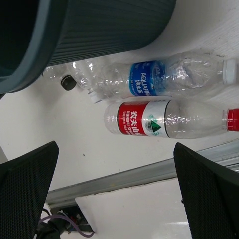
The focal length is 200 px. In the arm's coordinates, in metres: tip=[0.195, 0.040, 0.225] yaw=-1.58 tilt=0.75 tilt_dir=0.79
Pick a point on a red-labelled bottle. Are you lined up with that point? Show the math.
Red-labelled bottle: at (163, 119)
Where the gripper would land if it went straight down: (192, 92)
Gap right in the image ≈ -0.025 m
Gap up in the image ≈ -0.035 m
Image right, in the arm's axes = (cos(yaw), sin(yaw)) = (cos(-1.58), sin(-1.58)) = (-0.009, -1.000)
Image up, in the arm's axes = (-sin(yaw), cos(yaw)) = (1.000, -0.009)
Move = gap right · image right + gap up · image up = -0.025 · (-0.009, -1.000) + (-0.035) · (1.000, -0.009) = (-0.035, 0.025) m
Goal = tip + move = (0.195, 0.040) + (-0.035, 0.025) = (0.160, 0.065) m
Length of the move = √((-0.035)² + 0.025²) = 0.043 m
Lined up (within 0.02 m)? 0.043 ≥ 0.02, so no
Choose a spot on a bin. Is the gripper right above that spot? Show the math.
Bin: at (113, 25)
Where the gripper would land if it went straight down: (192, 92)
Gap right in the image ≈ -0.043 m
Gap up in the image ≈ 0.087 m
Image right, in the arm's axes = (cos(yaw), sin(yaw)) = (cos(-1.58), sin(-1.58)) = (-0.009, -1.000)
Image up, in the arm's axes = (-sin(yaw), cos(yaw)) = (1.000, -0.009)
Move = gap right · image right + gap up · image up = -0.043 · (-0.009, -1.000) + 0.087 · (1.000, -0.009) = (0.087, 0.042) m
Goal = tip + move = (0.195, 0.040) + (0.087, 0.042) = (0.282, 0.082) m
Length of the move = √(0.087² + 0.042²) = 0.097 m
Lined up (within 0.02 m)? 0.097 ≥ 0.02, so no
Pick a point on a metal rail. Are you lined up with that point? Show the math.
Metal rail: at (163, 169)
Where the gripper would land if it went straight down: (192, 92)
Gap right in the image ≈ -0.038 m
Gap up in the image ≈ -0.168 m
Image right, in the arm's axes = (cos(yaw), sin(yaw)) = (cos(-1.58), sin(-1.58)) = (-0.009, -1.000)
Image up, in the arm's axes = (-sin(yaw), cos(yaw)) = (1.000, -0.009)
Move = gap right · image right + gap up · image up = -0.038 · (-0.009, -1.000) + (-0.168) · (1.000, -0.009) = (-0.168, 0.040) m
Goal = tip + move = (0.195, 0.040) + (-0.168, 0.040) = (0.027, 0.080) m
Length of the move = √((-0.168)² + 0.040²) = 0.173 m
Lined up (within 0.02 m)? 0.173 ≥ 0.02, so no
